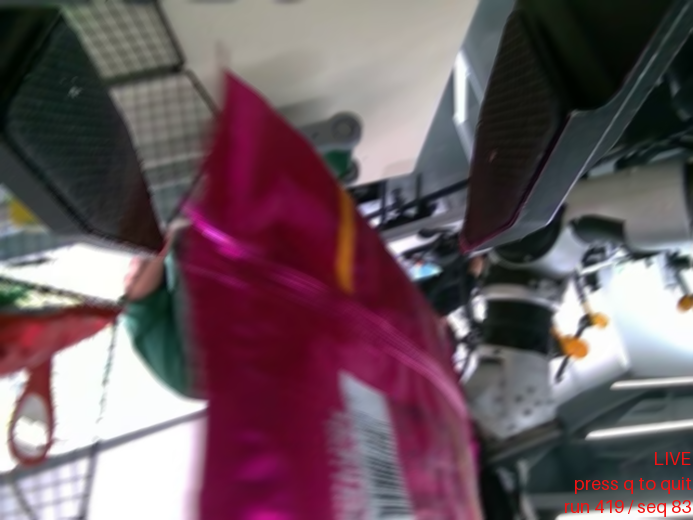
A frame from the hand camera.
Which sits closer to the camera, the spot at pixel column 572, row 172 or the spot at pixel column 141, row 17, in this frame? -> The spot at pixel column 572, row 172.
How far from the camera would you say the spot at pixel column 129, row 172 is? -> Approximately 88 millimeters.
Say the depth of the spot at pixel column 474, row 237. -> Approximately 95 millimeters.
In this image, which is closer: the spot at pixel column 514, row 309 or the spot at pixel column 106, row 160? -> The spot at pixel column 106, row 160.
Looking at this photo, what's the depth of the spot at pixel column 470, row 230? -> Approximately 97 millimeters.
